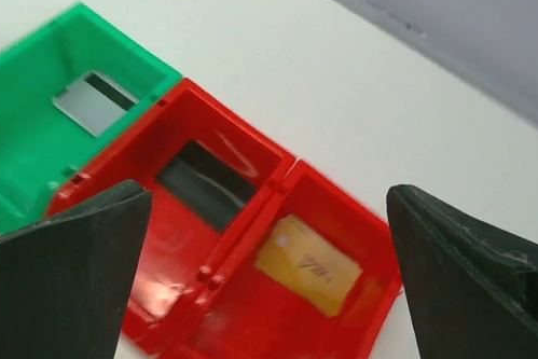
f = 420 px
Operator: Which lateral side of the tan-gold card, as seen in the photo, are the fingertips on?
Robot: left
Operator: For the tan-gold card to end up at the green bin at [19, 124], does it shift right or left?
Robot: left
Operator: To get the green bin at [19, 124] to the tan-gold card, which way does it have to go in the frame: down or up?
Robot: down
